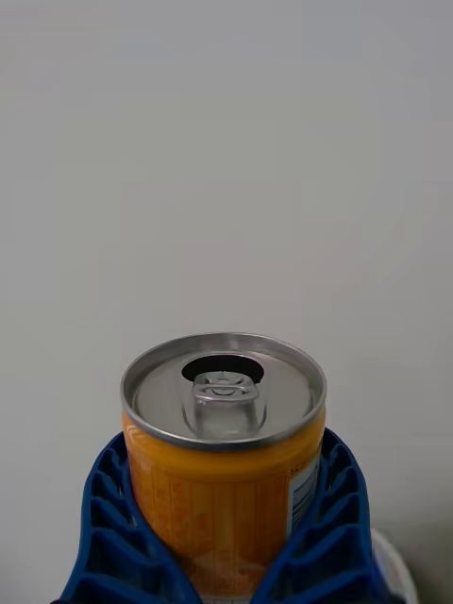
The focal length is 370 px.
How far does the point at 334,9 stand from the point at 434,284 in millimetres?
180

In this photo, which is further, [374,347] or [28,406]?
[28,406]

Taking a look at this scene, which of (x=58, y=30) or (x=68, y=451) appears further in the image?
(x=68, y=451)

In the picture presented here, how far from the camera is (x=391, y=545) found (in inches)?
11.41

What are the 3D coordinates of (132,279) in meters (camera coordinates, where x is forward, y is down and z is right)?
(0.335, -0.021, -0.084)

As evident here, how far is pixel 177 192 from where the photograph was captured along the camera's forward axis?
29.4 cm

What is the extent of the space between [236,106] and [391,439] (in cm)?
27.4

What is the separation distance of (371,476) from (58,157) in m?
0.39

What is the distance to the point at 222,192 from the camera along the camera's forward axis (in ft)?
0.91

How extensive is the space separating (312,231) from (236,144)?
8.3cm

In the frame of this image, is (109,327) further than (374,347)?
Yes

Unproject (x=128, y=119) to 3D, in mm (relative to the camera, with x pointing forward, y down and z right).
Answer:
(293, -146, -77)

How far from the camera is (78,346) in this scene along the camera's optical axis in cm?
38.3

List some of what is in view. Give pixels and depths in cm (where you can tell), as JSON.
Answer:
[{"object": "slim orange drink can", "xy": [226, 444]}, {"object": "plain pale wall", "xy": [226, 142], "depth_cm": 26.7}]

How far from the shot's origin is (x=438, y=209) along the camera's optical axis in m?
0.23

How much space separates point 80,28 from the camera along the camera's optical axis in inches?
11.36

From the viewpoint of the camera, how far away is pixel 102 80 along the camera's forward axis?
0.962 feet

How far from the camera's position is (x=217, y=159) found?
0.27 metres
